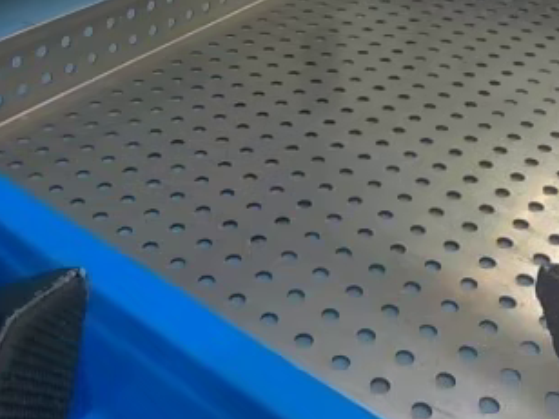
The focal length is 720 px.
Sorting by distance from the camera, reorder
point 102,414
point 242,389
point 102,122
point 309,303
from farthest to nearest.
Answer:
point 102,122
point 309,303
point 102,414
point 242,389

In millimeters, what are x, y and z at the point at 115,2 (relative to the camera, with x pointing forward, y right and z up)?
(385, -90, 113)

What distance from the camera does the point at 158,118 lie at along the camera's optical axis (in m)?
0.357

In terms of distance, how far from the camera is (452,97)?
375mm

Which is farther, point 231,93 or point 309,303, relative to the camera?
point 231,93

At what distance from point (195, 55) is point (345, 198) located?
0.162 meters

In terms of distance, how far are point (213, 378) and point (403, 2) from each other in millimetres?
374

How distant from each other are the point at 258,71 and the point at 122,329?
25.1 centimetres

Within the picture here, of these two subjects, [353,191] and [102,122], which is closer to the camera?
[353,191]

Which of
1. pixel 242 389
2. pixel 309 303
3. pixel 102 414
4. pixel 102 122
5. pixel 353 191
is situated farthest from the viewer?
pixel 102 122

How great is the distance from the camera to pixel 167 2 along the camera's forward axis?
1.360 feet

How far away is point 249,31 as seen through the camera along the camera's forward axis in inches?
17.34

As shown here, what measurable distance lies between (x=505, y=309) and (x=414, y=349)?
0.130ft

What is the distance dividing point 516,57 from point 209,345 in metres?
0.313

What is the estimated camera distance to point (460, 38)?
1.413 ft

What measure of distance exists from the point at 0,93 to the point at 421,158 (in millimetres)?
207

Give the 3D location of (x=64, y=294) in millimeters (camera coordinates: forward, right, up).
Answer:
(93, -29, -11)

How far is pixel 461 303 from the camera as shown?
253 millimetres

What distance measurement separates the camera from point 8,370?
2.88 inches

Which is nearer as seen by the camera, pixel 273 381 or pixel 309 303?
pixel 273 381

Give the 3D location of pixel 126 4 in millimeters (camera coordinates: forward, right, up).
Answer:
(391, -85, 114)

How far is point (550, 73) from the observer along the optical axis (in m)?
0.396

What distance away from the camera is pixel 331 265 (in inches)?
10.62
